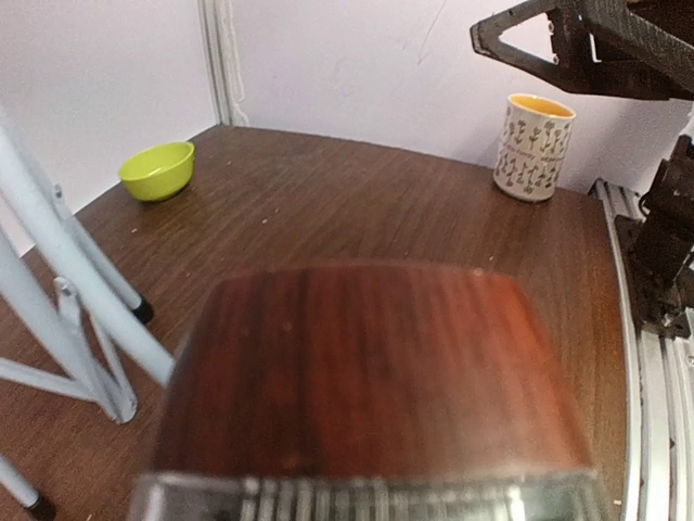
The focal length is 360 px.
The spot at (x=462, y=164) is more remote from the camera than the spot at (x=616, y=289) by 7.5 in.
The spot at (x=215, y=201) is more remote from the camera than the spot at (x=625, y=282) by 4.7 in.
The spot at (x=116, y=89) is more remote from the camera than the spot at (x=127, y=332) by 13.1 in.
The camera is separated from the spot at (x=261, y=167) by 19.6 in.
